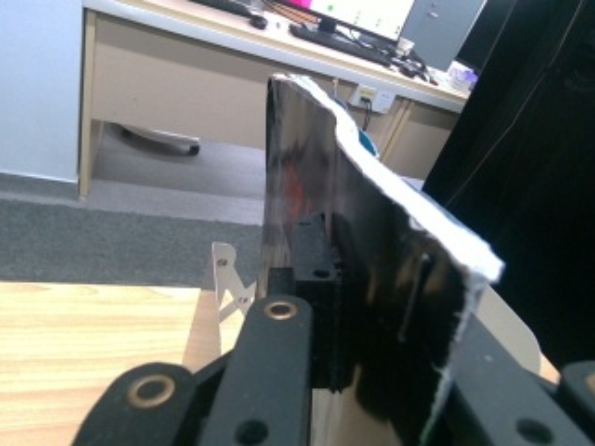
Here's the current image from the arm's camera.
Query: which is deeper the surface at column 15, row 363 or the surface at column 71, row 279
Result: surface at column 71, row 279
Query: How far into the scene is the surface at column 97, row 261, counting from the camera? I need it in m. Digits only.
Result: 1.33
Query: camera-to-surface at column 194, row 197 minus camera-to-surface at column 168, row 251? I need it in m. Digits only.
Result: 0.33
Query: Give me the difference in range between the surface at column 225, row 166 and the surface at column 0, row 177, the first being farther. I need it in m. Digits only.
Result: 0.70
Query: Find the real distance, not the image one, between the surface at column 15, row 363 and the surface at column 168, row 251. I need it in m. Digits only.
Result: 1.11
